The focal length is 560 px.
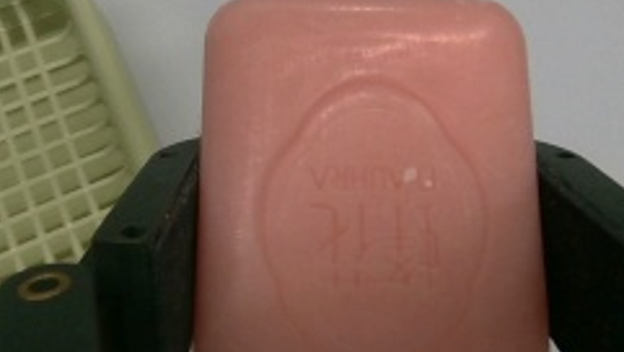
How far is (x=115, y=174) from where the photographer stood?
182mm

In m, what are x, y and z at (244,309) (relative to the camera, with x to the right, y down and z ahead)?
(-0.009, 0.018, 0.078)

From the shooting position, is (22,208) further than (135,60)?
No

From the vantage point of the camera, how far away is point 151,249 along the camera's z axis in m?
0.068

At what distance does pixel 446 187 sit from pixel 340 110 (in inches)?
0.74

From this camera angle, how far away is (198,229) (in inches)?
3.27

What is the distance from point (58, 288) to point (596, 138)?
0.681 feet

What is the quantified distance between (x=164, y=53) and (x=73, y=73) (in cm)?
3.7

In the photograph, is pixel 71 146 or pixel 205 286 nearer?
pixel 205 286

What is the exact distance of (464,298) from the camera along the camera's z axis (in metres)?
0.079

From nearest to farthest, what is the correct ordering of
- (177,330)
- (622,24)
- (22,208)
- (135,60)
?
1. (177,330)
2. (22,208)
3. (135,60)
4. (622,24)

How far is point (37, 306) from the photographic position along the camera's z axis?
0.205 ft

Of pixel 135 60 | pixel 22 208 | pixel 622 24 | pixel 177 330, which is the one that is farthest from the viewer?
pixel 622 24

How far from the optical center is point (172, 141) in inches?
8.05

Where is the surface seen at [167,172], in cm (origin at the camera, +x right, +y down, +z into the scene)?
(-2.2, -0.1, 8.5)

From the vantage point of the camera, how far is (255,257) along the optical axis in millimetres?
78

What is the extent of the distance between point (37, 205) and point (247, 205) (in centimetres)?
12.5

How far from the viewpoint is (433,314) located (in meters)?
0.078

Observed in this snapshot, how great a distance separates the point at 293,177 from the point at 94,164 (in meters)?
0.124

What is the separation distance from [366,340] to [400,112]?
3.2cm

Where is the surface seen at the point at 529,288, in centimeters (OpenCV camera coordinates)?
(3.1, 1.6, 8.1)

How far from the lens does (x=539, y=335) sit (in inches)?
3.18
